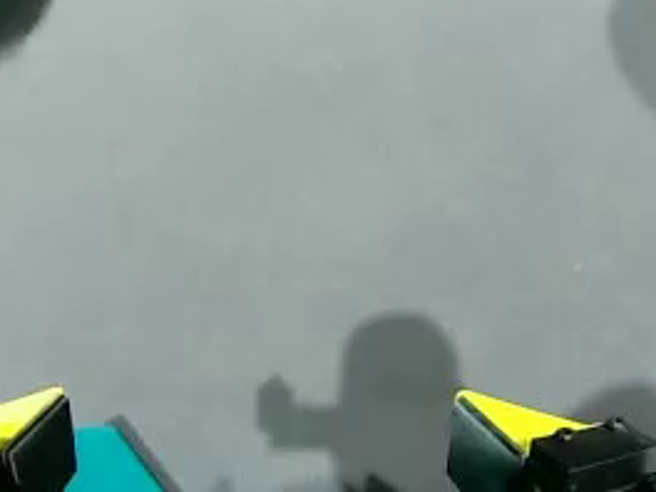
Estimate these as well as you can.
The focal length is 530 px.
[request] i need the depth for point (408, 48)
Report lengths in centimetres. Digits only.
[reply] 39.3
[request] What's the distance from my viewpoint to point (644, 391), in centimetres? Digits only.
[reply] 31.1
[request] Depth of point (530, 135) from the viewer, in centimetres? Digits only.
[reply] 36.7
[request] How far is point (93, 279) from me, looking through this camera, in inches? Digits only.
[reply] 13.9
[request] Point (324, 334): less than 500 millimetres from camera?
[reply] Yep
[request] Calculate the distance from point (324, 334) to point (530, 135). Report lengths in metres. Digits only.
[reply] 0.209
